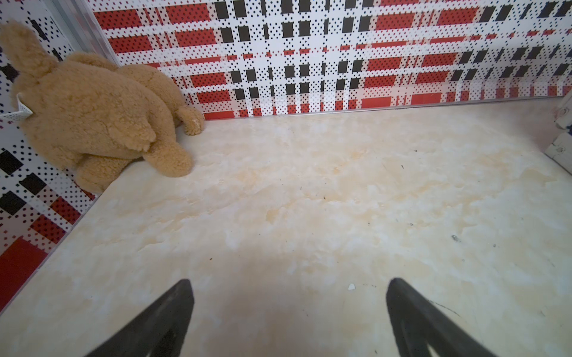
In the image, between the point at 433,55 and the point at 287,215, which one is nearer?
the point at 287,215

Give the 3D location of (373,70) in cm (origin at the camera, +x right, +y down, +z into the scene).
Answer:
(18.3, -20.7, 41.8)

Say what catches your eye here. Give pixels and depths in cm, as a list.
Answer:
- tan teddy bear (92, 117): 22.3 cm

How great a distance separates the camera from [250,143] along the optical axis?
36.4 centimetres

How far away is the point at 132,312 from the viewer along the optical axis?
0.586 ft

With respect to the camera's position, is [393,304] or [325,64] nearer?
[393,304]

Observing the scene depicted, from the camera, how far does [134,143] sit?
24.8cm

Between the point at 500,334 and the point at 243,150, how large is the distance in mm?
345

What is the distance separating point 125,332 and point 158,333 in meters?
0.011

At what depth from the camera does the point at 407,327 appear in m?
0.081

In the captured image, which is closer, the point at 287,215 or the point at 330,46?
the point at 287,215

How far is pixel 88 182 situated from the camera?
0.290 metres

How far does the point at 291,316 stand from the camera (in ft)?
0.551

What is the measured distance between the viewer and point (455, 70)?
16.82 inches

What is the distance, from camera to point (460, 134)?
1.115ft

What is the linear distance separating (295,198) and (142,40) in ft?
1.277

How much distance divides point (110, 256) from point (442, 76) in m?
0.642

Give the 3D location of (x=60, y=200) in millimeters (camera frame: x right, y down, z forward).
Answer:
(-307, 30, 271)
